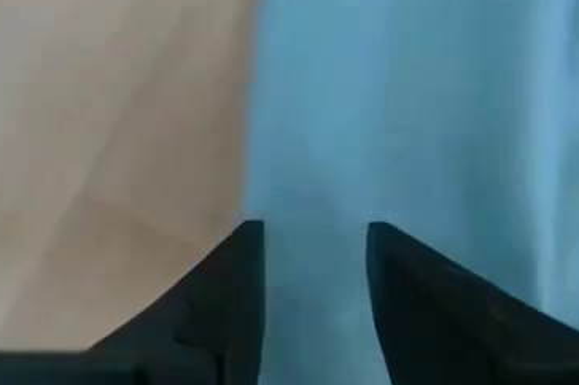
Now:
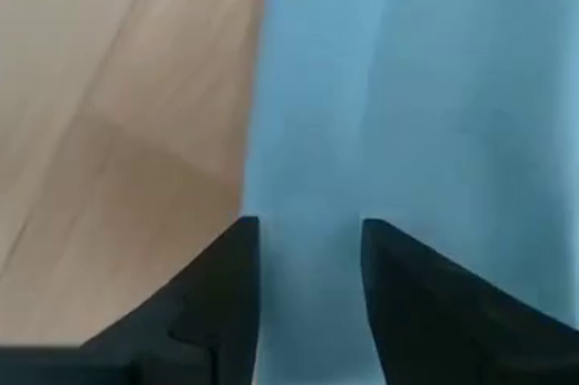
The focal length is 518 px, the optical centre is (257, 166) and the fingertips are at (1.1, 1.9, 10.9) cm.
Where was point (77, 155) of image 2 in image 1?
[75, 233]
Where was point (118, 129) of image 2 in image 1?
[114, 211]
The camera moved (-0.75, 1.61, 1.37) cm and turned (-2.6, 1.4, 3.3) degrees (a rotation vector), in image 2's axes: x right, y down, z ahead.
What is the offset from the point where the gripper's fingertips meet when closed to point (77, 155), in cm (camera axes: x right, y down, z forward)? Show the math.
Match in image 1: (75, 233)
Lens distortion: small
Without the rotation = (75, 233) rotated by (2.6, -1.4, -3.3) degrees = (65, 220)
Shift in y = 220 − 155 = 65 px
Pixels from centre = 220 − 166 = 54 px
Depth = (focal length × move down − pixels from centre × move ahead) ÷ shift = (518 × 1.61 − 54 × 1.37) ÷ 65 = (833.98 − 73.98) ÷ 65 = 760 ÷ 65 = 11.7 cm
Right of the camera = (x − centre x) × depth ÷ focal length = (77 − 257) × 11.7 ÷ 518 = -4.1 cm
Down from the camera = (y − centre y) × depth ÷ focal length = (155 − 166) × 11.7 ÷ 518 = -0.2 cm
From the fingertips = (right, down, depth) − fingertips = (-4.1, -0.2, 11.7) − (1.1, 1.9, 10.9) = (-5.2, -2.1, 0.8) cm
Between the fingers? no
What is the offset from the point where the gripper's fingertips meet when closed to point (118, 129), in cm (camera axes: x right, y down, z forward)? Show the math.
Match in image 1: (114, 211)
Lens distortion: small
Without the rotation = (114, 211) rotated by (2.6, -1.4, -3.3) degrees = (103, 196)
Shift in y = 196 − 129 = 67 px
Pixels from centre = 196 − 166 = 30 px
Depth = (focal length × move down − pixels from centre × move ahead) ÷ shift = (518 × 1.61 − 30 × 1.37) ÷ 67 = (833.98 − 41.1) ÷ 67 = 792.88 ÷ 67 = 11.8 cm
Right of the camera = (x − centre x) × depth ÷ focal length = (118 − 257) × 11.8 ÷ 518 = -3.2 cm
Down from the camera = (y − centre y) × depth ÷ focal length = (129 − 166) × 11.8 ÷ 518 = -0.8 cm
From the fingertips = (right, down, depth) − fingertips = (-3.2, -0.8, 11.8) − (1.1, 1.9, 10.9) = (-4.3, -2.7, 0.9) cm
Between the fingers? no
